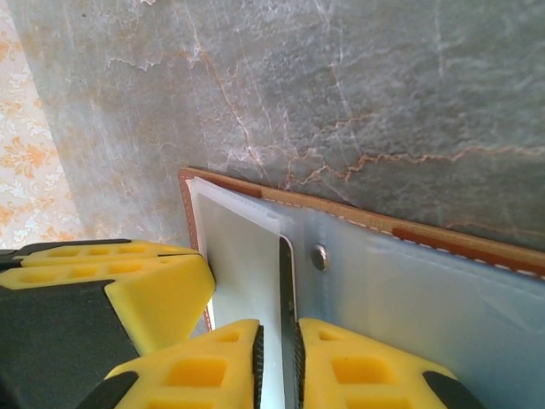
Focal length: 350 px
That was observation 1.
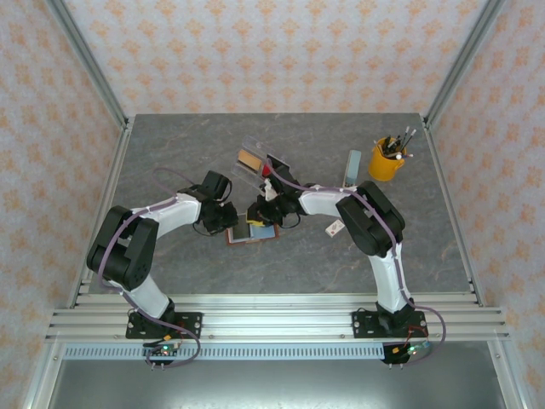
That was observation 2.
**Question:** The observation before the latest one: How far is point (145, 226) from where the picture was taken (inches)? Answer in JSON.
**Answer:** {"answer_in": 8.8}

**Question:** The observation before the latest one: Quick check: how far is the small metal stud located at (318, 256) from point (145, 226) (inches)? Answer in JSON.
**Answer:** {"answer_in": 6.6}

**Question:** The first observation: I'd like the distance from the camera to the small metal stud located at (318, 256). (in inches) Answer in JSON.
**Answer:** {"answer_in": 3.4}

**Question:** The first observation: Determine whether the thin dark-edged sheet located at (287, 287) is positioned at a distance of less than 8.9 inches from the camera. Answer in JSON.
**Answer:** {"answer": true}

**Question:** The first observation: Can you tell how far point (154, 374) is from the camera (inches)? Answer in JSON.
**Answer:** {"answer_in": 2.5}

